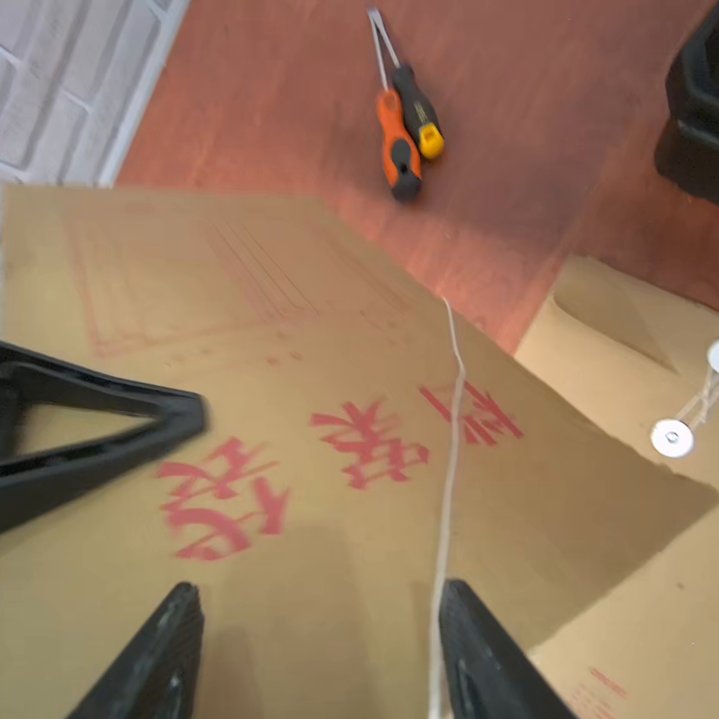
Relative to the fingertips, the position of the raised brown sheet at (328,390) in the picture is higher.
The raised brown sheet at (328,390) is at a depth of 7.1 in.
